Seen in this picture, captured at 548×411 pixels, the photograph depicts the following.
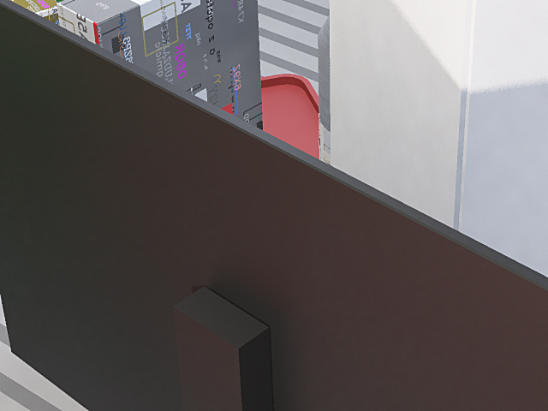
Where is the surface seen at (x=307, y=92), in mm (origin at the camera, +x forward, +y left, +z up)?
(1510, -37, 125)

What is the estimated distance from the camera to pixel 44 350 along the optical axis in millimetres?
1038

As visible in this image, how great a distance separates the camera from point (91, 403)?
102.1 centimetres

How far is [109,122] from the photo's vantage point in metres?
0.818

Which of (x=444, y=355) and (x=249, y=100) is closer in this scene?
(x=444, y=355)

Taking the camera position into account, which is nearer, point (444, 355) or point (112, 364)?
point (444, 355)

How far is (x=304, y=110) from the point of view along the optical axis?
1.490m

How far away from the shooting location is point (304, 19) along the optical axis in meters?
1.662

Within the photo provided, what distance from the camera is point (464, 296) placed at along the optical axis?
2.152 ft

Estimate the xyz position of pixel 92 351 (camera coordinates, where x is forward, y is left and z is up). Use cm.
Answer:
(97.9, 13.0, -10.5)

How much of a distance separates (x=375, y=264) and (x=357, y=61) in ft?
0.926

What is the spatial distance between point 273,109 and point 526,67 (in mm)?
754

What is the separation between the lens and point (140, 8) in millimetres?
1103

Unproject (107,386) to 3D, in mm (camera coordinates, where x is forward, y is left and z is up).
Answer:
(988, 120, -131)

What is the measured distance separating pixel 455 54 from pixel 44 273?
14.60 inches

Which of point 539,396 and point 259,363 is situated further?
point 259,363

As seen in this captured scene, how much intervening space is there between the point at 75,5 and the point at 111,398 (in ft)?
1.063

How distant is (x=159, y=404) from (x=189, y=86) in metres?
0.341

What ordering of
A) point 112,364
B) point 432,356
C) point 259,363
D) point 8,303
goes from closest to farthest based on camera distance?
point 432,356 → point 259,363 → point 112,364 → point 8,303

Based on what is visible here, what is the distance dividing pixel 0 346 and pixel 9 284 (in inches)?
7.48

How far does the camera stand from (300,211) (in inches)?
28.35

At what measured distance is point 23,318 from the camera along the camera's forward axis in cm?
103.9

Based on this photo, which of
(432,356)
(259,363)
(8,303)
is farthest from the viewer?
(8,303)
